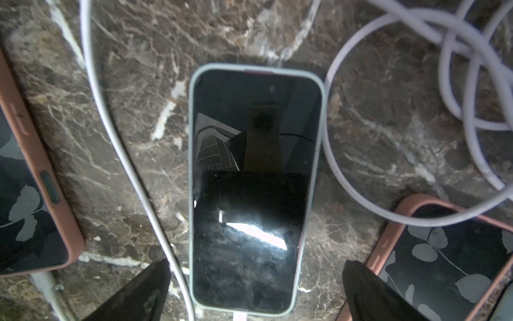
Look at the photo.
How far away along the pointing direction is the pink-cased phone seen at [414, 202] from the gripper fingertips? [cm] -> Approx. 2.5 cm.
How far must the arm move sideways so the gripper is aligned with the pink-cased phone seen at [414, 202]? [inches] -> Right: 3.8 in.
